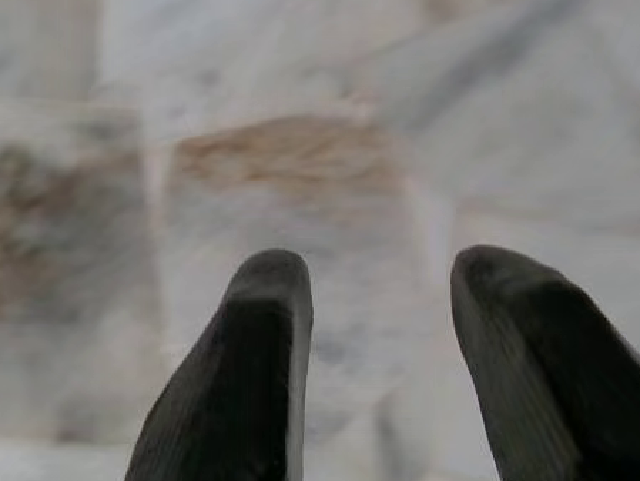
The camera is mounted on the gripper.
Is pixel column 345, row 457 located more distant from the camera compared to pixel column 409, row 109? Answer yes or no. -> no
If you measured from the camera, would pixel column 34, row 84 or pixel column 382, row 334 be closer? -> pixel column 382, row 334
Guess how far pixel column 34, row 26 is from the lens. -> 86.1 cm
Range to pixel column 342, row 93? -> 81.7 cm
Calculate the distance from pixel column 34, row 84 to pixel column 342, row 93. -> 45.4 cm
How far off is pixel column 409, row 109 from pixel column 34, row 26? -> 57.4 cm
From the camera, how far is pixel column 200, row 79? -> 82.6 cm
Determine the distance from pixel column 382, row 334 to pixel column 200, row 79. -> 44.4 cm
